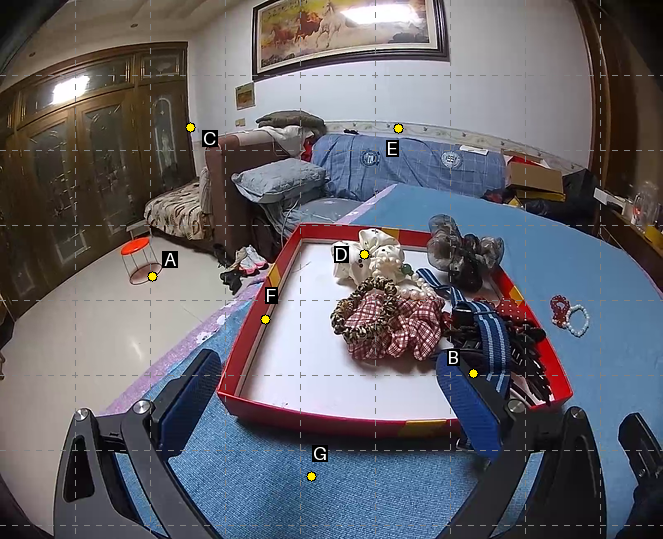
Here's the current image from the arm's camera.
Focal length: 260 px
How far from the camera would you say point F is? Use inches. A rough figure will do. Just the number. 9
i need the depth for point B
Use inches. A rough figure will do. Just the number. 3
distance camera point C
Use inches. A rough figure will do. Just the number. 107
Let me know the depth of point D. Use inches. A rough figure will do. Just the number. 10
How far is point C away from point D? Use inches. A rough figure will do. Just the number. 150
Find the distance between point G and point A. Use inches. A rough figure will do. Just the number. 88
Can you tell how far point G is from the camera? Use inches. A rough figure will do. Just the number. 5
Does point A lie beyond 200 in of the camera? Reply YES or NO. NO.
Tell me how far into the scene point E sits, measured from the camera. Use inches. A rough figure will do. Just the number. 66
